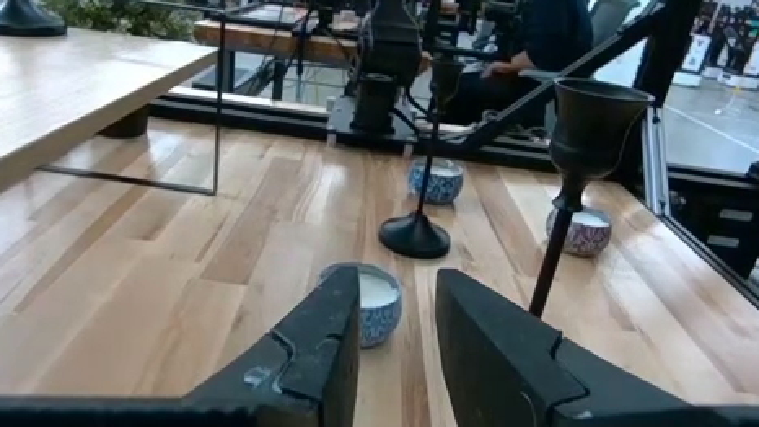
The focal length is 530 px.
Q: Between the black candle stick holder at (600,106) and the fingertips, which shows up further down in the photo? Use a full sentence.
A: The fingertips are further down in the photo.
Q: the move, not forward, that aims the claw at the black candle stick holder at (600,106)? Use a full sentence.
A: To face the black candle stick holder at (600,106) head-on, the hand should translate 2.7 inches right and 1.1 inches up.
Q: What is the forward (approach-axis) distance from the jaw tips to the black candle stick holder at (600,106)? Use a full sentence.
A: Measured along the approach axis, the fingertips are short of the black candle stick holder at (600,106) by 2.9 inches.
